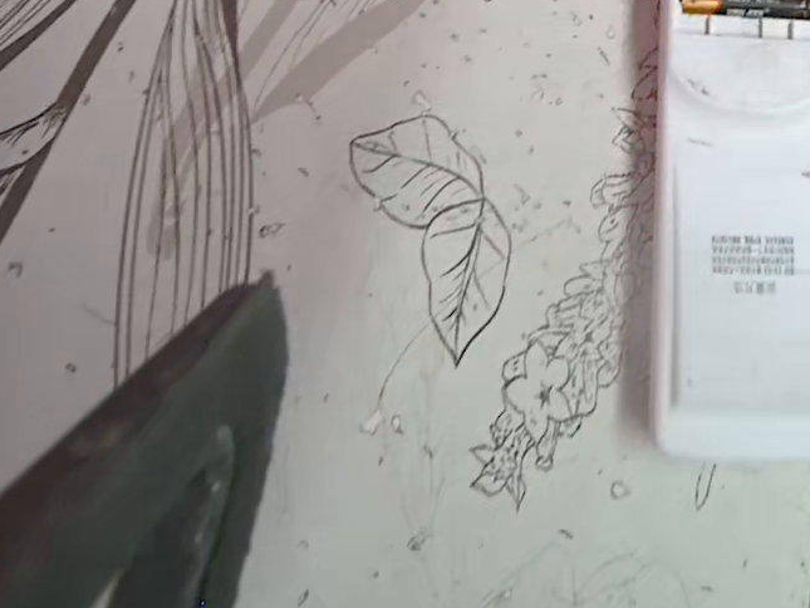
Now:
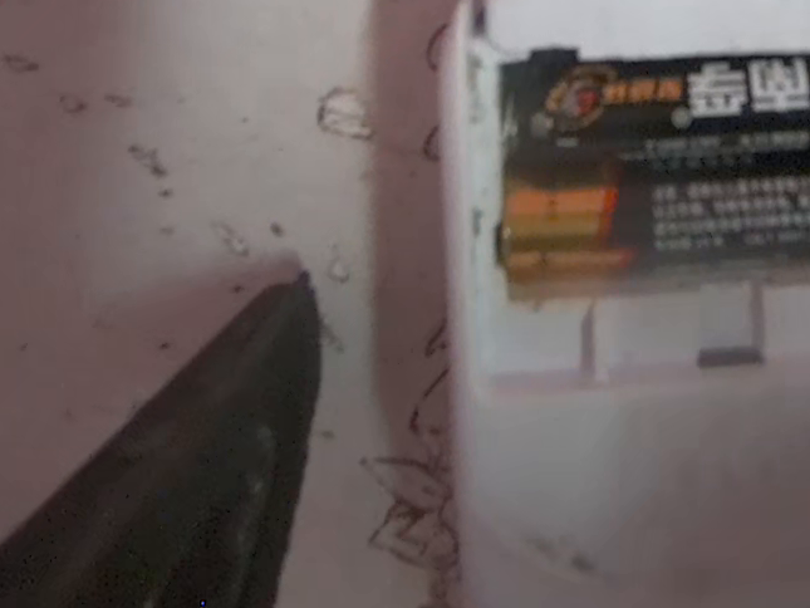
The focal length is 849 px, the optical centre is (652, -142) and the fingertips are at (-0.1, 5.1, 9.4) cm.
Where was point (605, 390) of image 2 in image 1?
[713, 37]
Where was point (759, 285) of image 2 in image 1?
[761, 17]
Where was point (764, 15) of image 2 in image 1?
out of view
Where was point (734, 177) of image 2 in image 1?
out of view
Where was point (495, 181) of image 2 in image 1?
out of view
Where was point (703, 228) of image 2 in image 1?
out of view
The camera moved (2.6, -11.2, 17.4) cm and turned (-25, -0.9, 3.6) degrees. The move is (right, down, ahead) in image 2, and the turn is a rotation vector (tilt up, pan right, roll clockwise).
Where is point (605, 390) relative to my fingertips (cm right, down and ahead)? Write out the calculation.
Match in image 1: (713, 37)
Lens distortion: small
Without the rotation = (713, 37) rotated by (25, 0.9, -3.6) degrees = (726, -344)
Shift in y = -344 - 390 = -734 px
Pixels from centre = -344 - (-142) = -202 px
Depth = (focal length * move down - pixels from centre * move ahead) / shift = (849 * (-11.2) - (-202) * 17.4) / (-734) = (-9508.8 - (-3514.8)) / (-734) = -5994 / (-734) = 8.2 cm
Right of the camera: about -0.4 cm
Down from the camera: about 4.8 cm
From the fingertips = (right, down, depth) - fingertips = (-0.4, 4.8, 8.2) - (-0.1, 5.1, 9.4) = (-0.3, -0.3, -1.2) cm
Between the fingers? yes
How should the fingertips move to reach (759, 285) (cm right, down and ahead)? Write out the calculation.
Match in image 1: (761, 17)
Lens distortion: small
Without the rotation = (761, 17) rotated by (25, 0.9, -3.6) degrees = (775, -368)
Shift in y = -368 - 285 = -653 px
Pixels from centre = -368 - (-142) = -226 px
Depth = (focal length * move down - pixels from centre * move ahead) / shift = (849 * (-11.2) - (-226) * 17.4) / (-653) = (-9508.8 - (-3932.4)) / (-653) = -5576.4 / (-653) = 8.5 cm
Right of the camera: about 1.1 cm
Down from the camera: about 4.0 cm
From the fingertips = (right, down, depth) - fingertips = (1.1, 4.0, 8.5) - (-0.1, 5.1, 9.4) = (1.2, -1.1, -0.9) cm
Between the fingers? maybe
